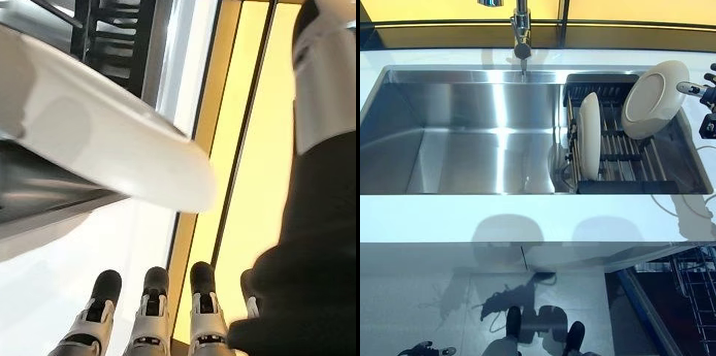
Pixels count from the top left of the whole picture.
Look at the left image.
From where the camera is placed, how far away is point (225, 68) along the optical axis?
0.408 m

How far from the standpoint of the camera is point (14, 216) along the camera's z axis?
17.6 cm

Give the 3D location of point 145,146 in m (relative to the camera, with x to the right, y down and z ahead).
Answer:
(-0.015, -0.015, 0.144)

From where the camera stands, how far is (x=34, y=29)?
268 millimetres

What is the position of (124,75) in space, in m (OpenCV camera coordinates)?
(-0.051, -0.097, 0.305)

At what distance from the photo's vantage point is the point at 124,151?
0.136m

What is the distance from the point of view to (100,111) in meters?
0.132

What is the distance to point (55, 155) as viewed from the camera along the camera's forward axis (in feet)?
0.405

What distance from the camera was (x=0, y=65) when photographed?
11.9 centimetres

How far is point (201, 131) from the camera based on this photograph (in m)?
0.413

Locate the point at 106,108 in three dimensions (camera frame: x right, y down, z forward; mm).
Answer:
(-30, -29, 135)

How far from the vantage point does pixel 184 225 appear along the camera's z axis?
1.457 feet
